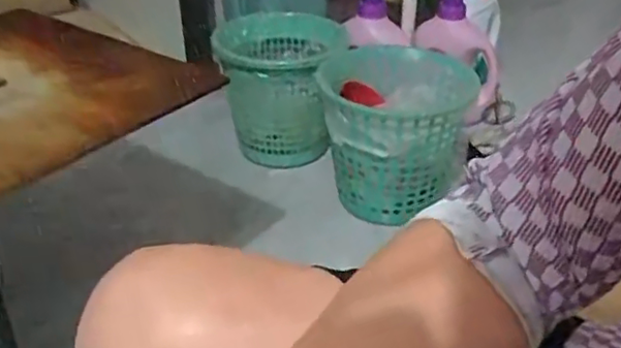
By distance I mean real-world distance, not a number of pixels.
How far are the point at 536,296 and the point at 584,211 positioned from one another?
0.051 metres

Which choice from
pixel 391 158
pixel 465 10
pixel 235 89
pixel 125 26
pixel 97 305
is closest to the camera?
pixel 97 305

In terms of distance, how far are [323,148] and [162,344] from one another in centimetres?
93.3

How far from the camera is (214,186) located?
1182 mm

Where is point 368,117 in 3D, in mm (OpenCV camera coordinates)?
(83, -82, 937)

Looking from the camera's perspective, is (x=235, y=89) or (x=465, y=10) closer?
(x=235, y=89)

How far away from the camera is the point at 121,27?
167.8 centimetres

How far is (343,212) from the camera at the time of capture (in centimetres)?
111.0

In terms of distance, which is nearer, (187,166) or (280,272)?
(280,272)

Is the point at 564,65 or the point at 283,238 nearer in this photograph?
the point at 283,238

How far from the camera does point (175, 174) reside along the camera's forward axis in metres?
1.154

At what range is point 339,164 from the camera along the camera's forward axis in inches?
40.04

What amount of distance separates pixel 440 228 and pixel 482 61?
1.029m

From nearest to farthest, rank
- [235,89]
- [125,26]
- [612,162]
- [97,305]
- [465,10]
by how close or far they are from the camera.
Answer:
1. [612,162]
2. [97,305]
3. [235,89]
4. [465,10]
5. [125,26]

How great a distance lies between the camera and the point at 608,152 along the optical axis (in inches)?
10.35

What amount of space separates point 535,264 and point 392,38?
109.8 centimetres

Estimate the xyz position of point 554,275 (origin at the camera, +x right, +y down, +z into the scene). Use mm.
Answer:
(115, 48, 306)

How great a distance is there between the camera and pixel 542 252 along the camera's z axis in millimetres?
303

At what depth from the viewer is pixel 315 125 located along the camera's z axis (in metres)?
1.196

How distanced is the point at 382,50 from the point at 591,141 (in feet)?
2.713

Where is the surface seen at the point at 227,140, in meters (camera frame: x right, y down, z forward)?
(-0.147, -0.059, 1.165)

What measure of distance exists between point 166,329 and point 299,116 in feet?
2.867

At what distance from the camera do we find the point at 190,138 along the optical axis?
3.706 feet
